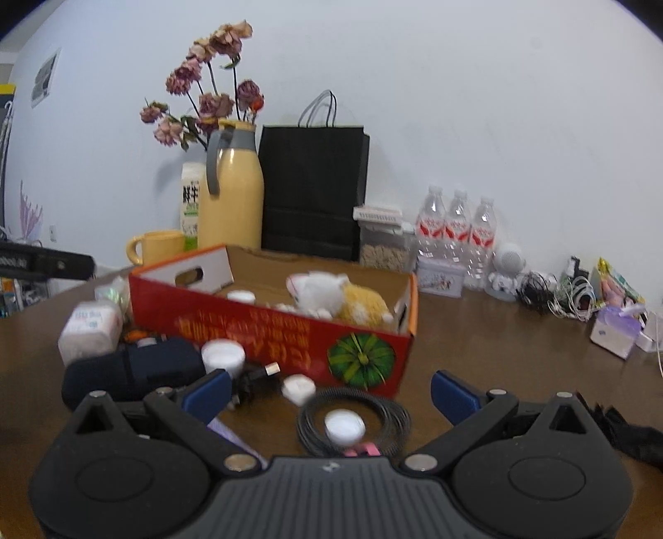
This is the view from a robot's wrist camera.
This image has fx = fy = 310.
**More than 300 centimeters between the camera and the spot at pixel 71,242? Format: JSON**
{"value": false}

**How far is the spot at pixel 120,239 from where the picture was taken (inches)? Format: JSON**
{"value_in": 38.7}

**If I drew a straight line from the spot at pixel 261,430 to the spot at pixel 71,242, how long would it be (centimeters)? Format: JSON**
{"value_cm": 155.0}

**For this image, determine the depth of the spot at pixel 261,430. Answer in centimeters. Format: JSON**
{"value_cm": 22.3}

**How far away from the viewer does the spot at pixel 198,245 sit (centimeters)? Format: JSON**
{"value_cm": 60.1}

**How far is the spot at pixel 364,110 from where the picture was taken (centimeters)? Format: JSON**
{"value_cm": 66.3}

